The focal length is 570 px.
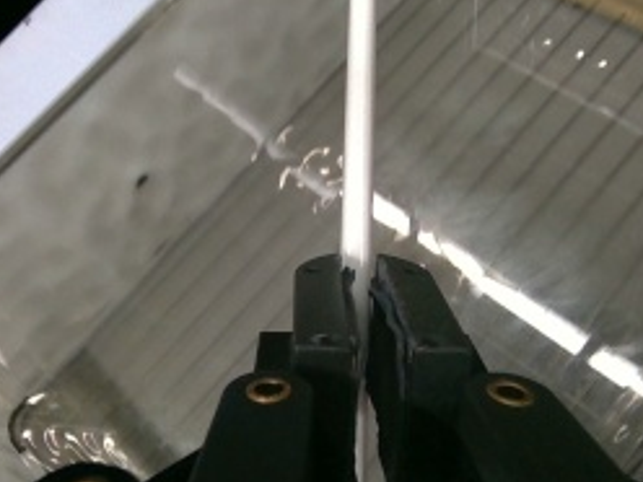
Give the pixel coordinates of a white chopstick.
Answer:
[356, 104]

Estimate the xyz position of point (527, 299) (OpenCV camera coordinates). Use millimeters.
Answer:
(61, 17, 169)

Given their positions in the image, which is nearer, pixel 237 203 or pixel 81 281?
pixel 81 281

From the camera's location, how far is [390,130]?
19.7 cm

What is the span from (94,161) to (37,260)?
0.110ft

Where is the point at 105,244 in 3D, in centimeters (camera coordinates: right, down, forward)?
(-6.8, 0.1, 17.5)

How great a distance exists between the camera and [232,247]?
19.4 cm

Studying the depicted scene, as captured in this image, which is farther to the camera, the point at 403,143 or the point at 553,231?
the point at 403,143

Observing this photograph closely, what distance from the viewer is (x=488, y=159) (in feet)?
0.612

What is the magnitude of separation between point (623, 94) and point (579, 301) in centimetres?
7.1

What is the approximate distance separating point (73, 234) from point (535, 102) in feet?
0.500

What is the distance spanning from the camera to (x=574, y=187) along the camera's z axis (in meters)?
0.178

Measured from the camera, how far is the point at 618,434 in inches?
5.95

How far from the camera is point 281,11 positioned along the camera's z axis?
0.574 ft

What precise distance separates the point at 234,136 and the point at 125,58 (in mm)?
53

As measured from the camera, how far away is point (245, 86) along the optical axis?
0.182m

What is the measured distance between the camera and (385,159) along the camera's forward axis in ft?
0.636
